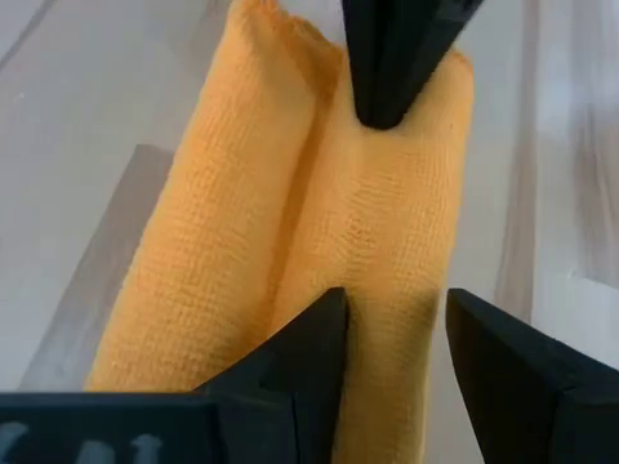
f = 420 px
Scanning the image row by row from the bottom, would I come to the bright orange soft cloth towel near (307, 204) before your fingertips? No.
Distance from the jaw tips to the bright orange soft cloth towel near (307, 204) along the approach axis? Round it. Approx. 2 cm.
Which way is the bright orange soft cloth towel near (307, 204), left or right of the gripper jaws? Left.
